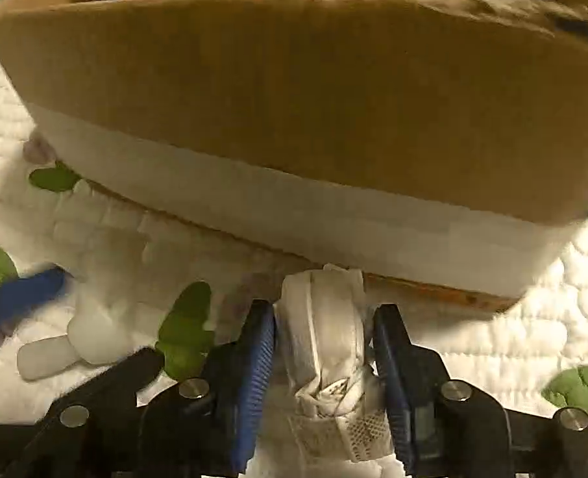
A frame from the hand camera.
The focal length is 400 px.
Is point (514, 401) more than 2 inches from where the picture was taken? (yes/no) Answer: yes
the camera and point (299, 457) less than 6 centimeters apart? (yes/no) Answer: no
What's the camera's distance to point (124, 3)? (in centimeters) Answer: 6.7 centimeters
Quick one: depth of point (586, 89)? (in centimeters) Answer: 4.5 centimeters
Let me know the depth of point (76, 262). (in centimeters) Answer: 17.4 centimeters
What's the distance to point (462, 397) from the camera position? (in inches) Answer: 2.8 inches
